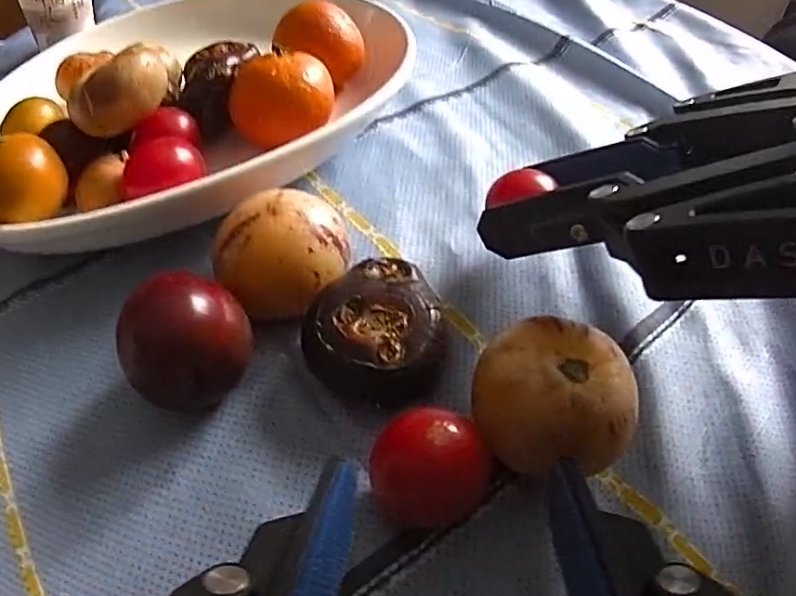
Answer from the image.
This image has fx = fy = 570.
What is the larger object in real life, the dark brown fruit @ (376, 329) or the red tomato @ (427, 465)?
The dark brown fruit
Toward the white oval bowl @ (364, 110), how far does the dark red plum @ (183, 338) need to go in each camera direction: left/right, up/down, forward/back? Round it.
Right 4 cm; up 8 cm; forward 6 cm
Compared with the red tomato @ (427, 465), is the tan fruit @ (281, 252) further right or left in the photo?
Left
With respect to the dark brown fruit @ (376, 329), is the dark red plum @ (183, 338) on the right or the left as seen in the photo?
Left
